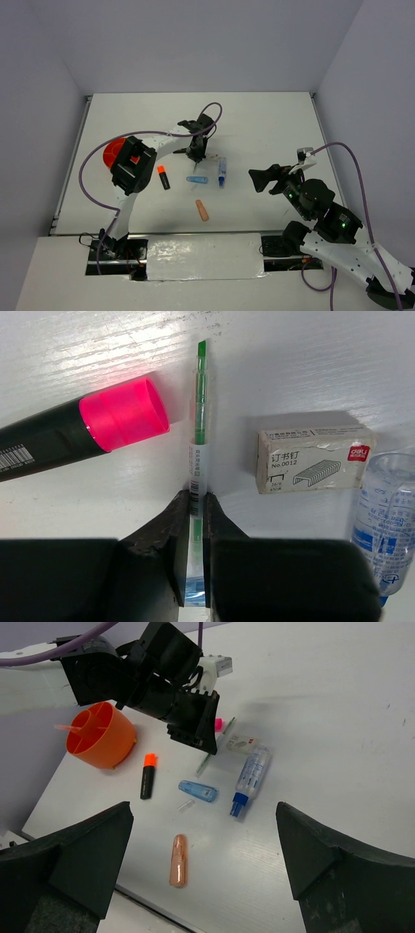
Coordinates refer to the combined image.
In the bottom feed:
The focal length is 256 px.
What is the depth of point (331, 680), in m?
0.455
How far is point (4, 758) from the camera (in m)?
0.686
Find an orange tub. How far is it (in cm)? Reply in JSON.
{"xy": [103, 736], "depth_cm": 54.4}
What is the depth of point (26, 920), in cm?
6.9
